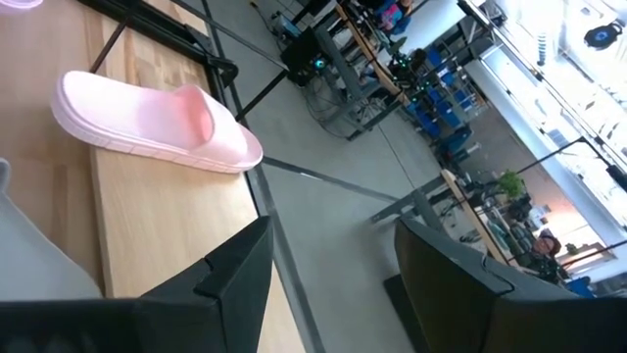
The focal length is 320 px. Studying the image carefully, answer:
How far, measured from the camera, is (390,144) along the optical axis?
5098mm

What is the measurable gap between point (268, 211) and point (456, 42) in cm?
338.5

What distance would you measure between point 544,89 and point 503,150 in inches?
37.76

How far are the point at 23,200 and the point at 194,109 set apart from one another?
18.9cm

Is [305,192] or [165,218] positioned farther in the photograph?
[305,192]

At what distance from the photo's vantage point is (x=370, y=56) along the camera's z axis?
10.746 ft

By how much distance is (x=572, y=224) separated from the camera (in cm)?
387.3

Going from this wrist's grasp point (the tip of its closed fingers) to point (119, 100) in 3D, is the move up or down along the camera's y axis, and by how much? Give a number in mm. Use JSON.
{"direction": "up", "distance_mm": 95}

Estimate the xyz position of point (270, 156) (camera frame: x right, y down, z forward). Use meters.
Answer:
(-0.307, -0.143, 2.420)

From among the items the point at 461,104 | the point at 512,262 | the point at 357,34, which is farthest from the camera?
the point at 461,104

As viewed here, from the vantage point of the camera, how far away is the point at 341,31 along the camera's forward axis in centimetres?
356.4

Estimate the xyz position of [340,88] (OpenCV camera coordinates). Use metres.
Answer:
(0.328, -0.983, 3.634)

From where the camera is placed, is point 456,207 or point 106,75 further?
point 456,207

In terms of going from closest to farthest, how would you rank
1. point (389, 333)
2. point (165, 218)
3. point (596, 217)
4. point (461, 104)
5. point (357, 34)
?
point (165, 218)
point (389, 333)
point (357, 34)
point (596, 217)
point (461, 104)

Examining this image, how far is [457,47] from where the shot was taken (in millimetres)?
3921

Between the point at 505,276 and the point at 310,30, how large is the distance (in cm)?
382.0

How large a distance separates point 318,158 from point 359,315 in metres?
1.42

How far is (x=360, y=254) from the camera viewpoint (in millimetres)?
2545

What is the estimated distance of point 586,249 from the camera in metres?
3.75

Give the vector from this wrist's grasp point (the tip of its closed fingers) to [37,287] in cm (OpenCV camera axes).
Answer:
(-21.4, 6.5, 12.6)

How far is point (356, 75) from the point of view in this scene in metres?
3.47

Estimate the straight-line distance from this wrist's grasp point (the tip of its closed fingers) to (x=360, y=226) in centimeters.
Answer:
277.5

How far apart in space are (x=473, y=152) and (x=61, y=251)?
520.8 cm

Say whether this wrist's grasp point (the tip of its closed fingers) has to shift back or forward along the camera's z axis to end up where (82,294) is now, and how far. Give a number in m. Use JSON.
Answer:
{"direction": "forward", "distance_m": 0.139}

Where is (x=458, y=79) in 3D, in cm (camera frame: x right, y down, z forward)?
(229.2, -148.3, 494.4)

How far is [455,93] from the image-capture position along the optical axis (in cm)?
495.0
